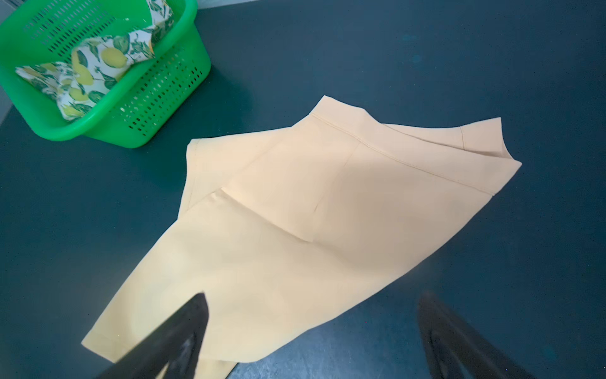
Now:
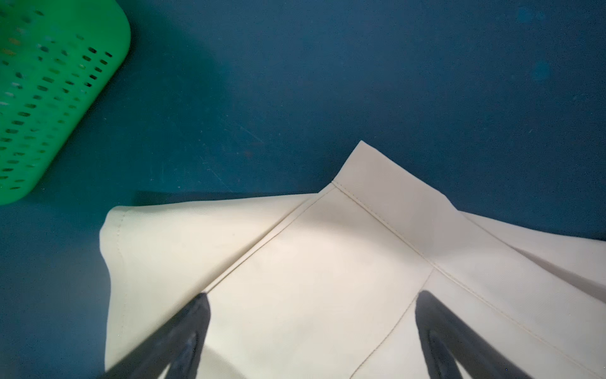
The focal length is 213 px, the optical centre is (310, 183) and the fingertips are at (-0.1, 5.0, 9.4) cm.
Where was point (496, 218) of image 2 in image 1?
[395, 123]
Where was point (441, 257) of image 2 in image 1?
[363, 136]
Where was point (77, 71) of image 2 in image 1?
[187, 77]
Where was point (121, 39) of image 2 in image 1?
[207, 66]
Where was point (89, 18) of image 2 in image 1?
[198, 54]
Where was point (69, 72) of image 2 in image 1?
[184, 77]
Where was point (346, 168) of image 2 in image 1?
[317, 106]
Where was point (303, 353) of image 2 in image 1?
[291, 198]
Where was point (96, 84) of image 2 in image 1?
[192, 86]
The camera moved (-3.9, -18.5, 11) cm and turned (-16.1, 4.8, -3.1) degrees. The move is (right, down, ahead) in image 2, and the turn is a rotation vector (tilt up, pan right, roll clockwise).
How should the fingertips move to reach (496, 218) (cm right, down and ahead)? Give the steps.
In image 1: (395, 123)
Lens distortion: small
Without the rotation = (395, 123) rotated by (16.1, -4.8, 3.1) degrees = (389, 59)
Shift in y = 59 - 218 = -159 px
Pixels from centre = 59 - 183 = -124 px
Depth = (focal length * move down - pixels from centre * move ahead) / shift = (213 * (-18.5) - (-124) * 11) / (-159) = (-3940.5 - (-1364)) / (-159) = -2576.5 / (-159) = 16.2 cm
Right of the camera: about 14.2 cm
Down from the camera: about 2.5 cm
Offset = (right, down, depth) - fingertips = (14.2, 2.5, 16.2) - (-0.1, 5.0, 9.4) = (14.3, -2.5, 6.8) cm
Between the fingers? no
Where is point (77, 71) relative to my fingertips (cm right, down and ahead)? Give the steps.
In image 1: (187, 77)
Lens distortion: small, but non-square pixels can throw off triangulation
Estimated depth: about 16.5 cm
Right of the camera: about -18.1 cm
Down from the camera: about -8.2 cm
Offset = (right, down, depth) - fingertips = (-18.1, -8.2, 16.5) - (-0.1, 5.0, 9.4) = (-18.0, -13.2, 7.1) cm
Between the fingers? no
